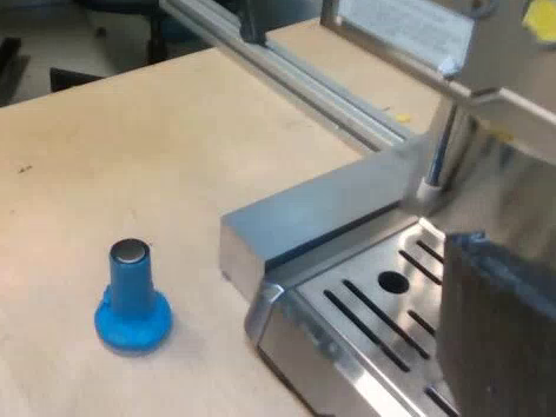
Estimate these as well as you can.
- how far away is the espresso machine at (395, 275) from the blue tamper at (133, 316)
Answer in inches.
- about 6.5 in
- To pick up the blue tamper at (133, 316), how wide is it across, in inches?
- about 1.7 in
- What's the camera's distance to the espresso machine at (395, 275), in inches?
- about 17.5 in
